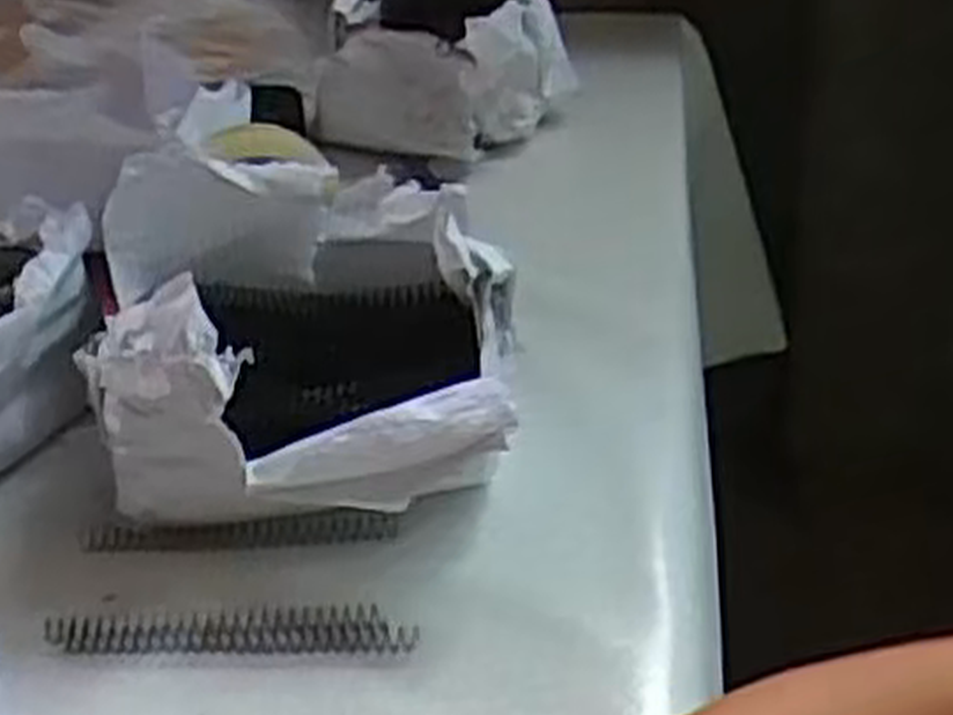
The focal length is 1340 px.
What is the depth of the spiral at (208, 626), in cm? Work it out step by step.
Edges: (44, 629), (419, 629)
Real span ≈ 16.4 cm
Apparent span = 419 − 44 = 375 px
Depth = focal length × real span / apparent span = 1340 × 16.4 / 375 = 58.6 cm
